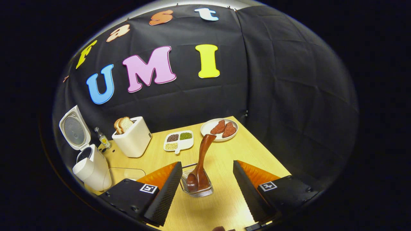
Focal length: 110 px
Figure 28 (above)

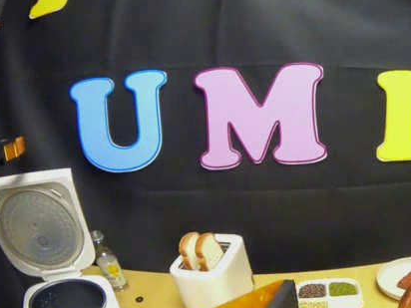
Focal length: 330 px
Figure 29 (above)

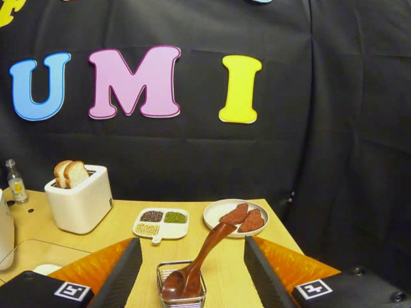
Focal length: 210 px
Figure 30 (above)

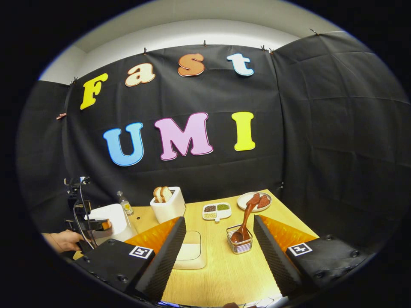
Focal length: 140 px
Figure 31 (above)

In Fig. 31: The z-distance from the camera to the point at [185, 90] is thirty-four inches.
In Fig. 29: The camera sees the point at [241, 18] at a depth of thirty-four inches.
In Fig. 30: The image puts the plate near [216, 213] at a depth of twenty-six inches.
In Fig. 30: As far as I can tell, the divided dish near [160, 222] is twenty-three inches from the camera.
